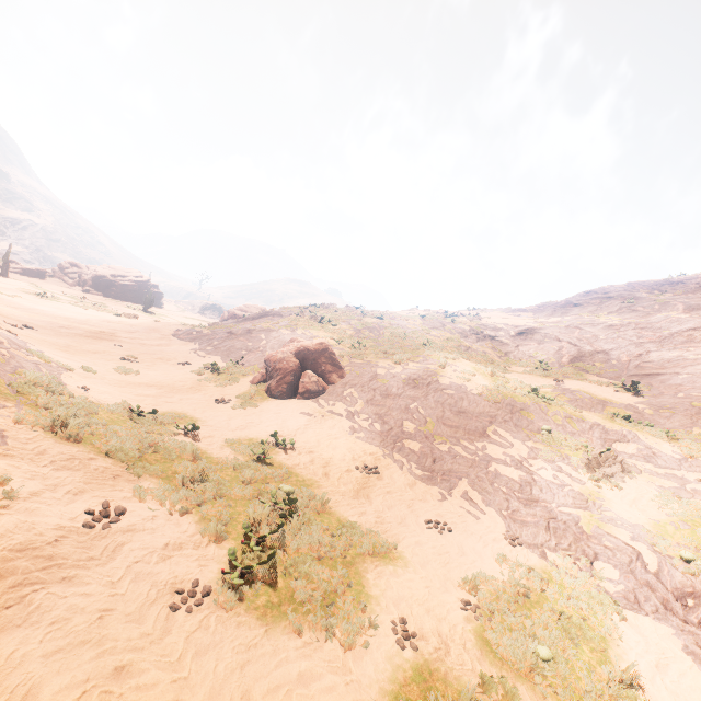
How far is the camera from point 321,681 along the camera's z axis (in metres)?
4.18

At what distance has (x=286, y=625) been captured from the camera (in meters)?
4.82

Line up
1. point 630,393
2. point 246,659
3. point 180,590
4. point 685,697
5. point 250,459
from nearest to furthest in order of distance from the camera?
point 246,659, point 180,590, point 685,697, point 250,459, point 630,393

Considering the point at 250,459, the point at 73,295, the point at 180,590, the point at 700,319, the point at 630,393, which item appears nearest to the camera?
the point at 180,590

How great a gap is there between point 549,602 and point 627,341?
814 inches

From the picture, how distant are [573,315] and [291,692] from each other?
106ft

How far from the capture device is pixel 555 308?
32.6 meters

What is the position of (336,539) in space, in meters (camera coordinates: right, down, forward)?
(-0.28, 3.87, 7.18)

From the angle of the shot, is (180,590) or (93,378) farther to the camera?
(93,378)

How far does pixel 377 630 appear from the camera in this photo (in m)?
5.16

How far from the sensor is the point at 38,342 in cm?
1480

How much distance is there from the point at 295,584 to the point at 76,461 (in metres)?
4.74

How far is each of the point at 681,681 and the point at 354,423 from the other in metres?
9.65

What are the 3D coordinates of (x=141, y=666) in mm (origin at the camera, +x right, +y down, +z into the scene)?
(-2253, 3413, 3785)

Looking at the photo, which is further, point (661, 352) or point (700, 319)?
point (700, 319)

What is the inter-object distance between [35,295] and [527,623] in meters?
42.1

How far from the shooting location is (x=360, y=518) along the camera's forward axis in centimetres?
824

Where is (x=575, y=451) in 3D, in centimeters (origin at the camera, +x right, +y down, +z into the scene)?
(724, 326, 1127)

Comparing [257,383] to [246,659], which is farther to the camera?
[257,383]

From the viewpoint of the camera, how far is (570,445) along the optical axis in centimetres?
1161

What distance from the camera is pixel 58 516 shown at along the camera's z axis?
5.23 m

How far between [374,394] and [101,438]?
32.2 ft

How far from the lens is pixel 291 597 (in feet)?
17.5
